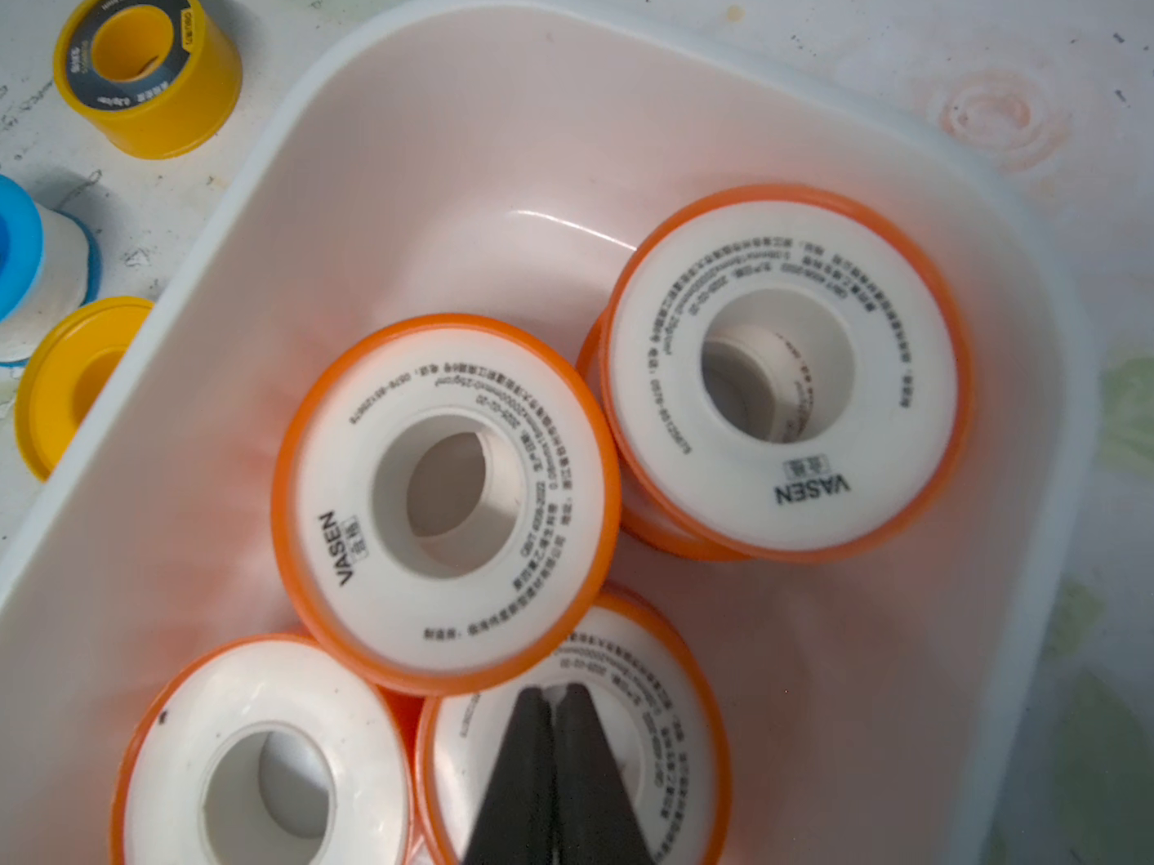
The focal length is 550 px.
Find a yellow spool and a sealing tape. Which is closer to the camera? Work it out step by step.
Yellow spool: at (77, 356), depth ≈ 16.8 cm
Sealing tape: at (786, 369), depth ≈ 13.0 cm
Comparison: 13.0 < 16.8
Closer: sealing tape
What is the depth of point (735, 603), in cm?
15.0
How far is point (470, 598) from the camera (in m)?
0.106
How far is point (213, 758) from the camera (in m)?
0.132
